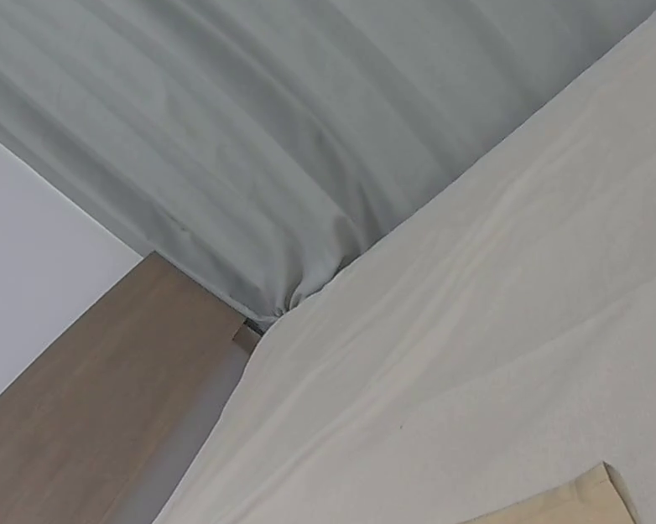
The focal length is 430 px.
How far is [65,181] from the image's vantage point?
1.303 m

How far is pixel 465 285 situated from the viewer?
0.565 metres

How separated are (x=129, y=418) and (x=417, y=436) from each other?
0.881m

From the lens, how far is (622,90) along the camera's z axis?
59.4 cm

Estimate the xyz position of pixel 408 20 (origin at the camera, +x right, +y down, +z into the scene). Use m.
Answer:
(0.177, -0.514, 0.881)

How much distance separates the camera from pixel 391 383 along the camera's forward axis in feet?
1.715

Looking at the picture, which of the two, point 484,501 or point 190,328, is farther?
point 190,328

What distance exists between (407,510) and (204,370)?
100.1 centimetres

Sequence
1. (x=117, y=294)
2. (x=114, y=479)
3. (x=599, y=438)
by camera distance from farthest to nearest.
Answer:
1. (x=117, y=294)
2. (x=114, y=479)
3. (x=599, y=438)

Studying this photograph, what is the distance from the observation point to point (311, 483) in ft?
1.583

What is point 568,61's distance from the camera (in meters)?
0.839

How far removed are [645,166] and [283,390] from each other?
2.292ft

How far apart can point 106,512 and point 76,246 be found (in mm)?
847

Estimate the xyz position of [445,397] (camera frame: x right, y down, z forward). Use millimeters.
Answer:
(120, 132, 416)

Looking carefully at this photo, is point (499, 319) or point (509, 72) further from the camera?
point (509, 72)

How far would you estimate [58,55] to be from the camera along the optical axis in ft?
3.619

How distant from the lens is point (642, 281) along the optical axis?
312mm

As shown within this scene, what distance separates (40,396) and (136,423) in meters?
0.257

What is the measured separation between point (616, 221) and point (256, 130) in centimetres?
88.4

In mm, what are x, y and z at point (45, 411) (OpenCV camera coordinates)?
(-686, 351, 882)

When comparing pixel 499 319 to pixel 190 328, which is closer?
pixel 499 319

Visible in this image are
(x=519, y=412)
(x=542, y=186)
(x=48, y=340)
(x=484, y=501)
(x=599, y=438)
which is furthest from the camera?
(x=48, y=340)

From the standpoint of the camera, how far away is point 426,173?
1.063m
